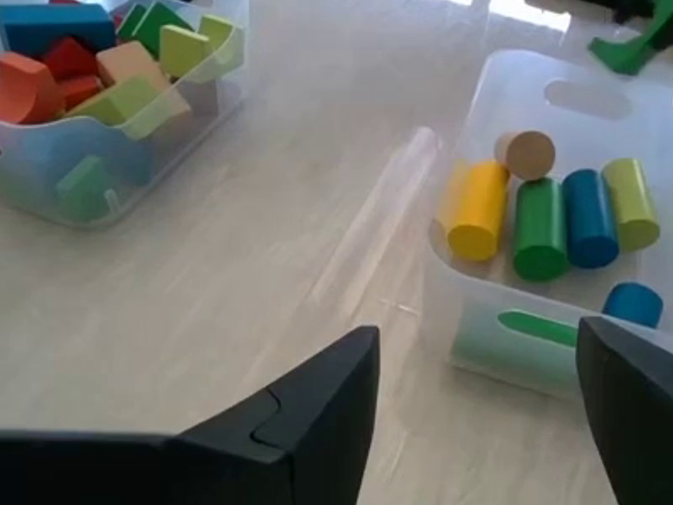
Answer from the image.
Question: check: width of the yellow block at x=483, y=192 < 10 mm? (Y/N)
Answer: N

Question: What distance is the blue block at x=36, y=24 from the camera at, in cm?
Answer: 32.7 cm

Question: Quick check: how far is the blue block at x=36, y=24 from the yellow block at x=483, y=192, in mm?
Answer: 289 mm

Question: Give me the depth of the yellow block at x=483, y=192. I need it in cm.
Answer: 32.6 cm

